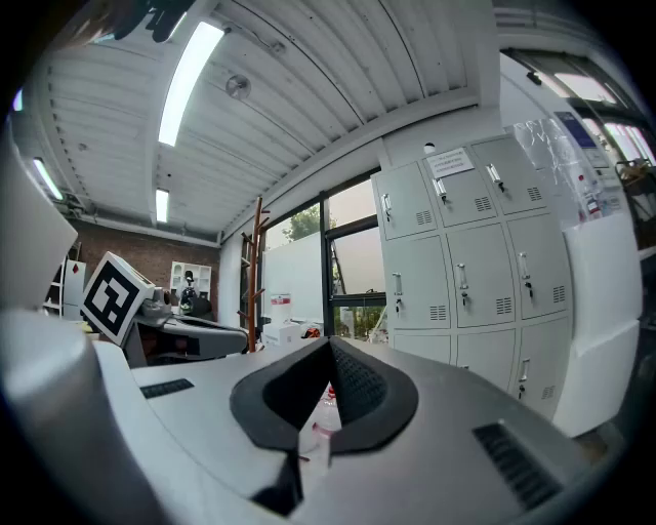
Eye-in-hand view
What depth does the camera see the spot at (x=248, y=124) at? (in m) Leave out the unit. Answer: 1.27
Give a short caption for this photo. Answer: Wrist-camera view of a workshop room
What distance separates the spot at (x=400, y=160) from the camera? (in m) Leave out the unit. Answer: 1.24
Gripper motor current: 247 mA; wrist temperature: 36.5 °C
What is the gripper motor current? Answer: 247 mA
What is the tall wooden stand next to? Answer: The tall wooden stand is next to the windows.
closest to cam between the spot at (x=271, y=234) and the spot at (x=258, y=161)? Answer: spot at (x=258, y=161)
What's the distance from my viewpoint to the lockers seen at (x=472, y=267)? (in m) Leave out the unit. Answer: 0.52
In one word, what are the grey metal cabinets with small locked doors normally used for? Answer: Storage
